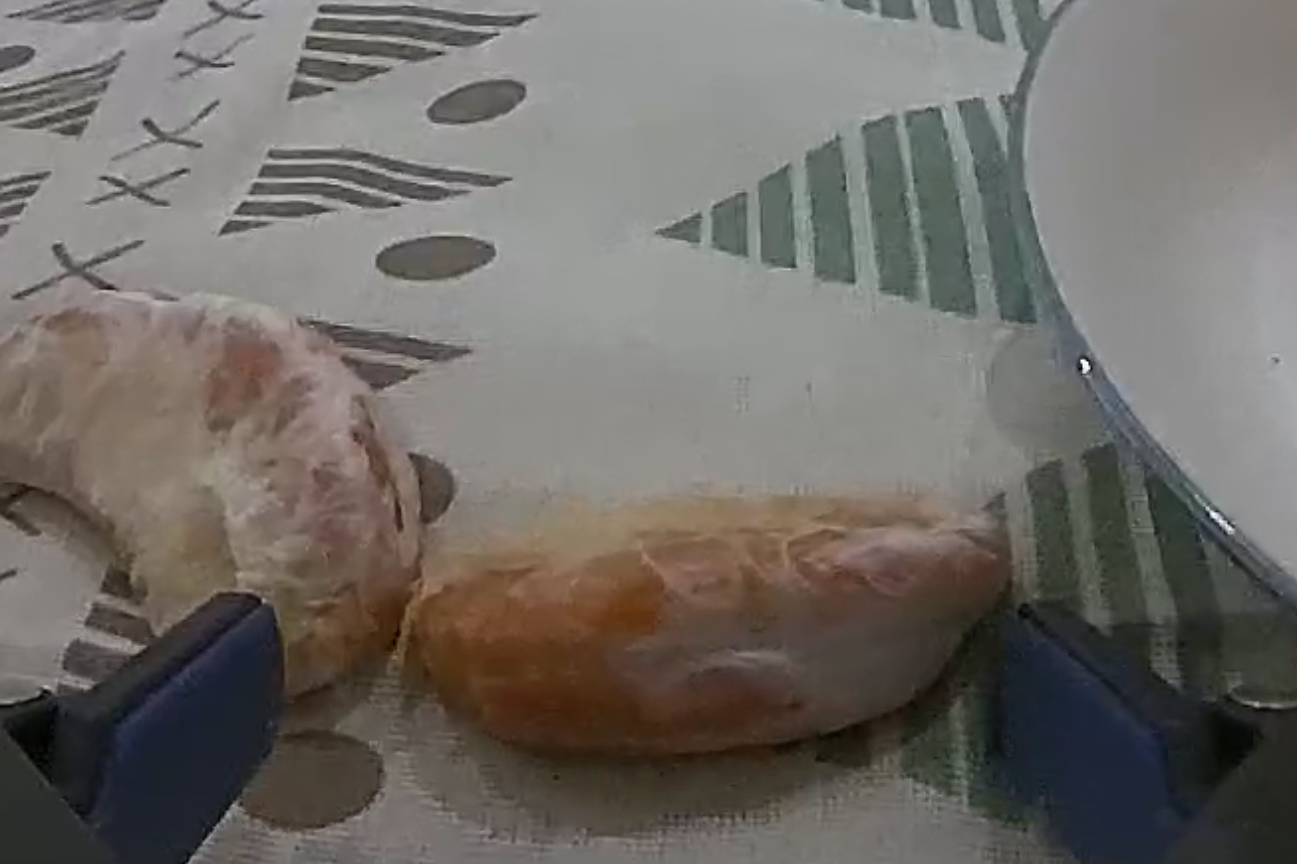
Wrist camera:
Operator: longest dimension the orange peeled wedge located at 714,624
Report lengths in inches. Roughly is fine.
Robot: 3 inches
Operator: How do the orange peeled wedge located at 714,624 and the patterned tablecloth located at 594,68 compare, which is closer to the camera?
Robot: the orange peeled wedge
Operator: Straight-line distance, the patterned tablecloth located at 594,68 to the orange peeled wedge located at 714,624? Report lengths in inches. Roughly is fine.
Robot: 6 inches
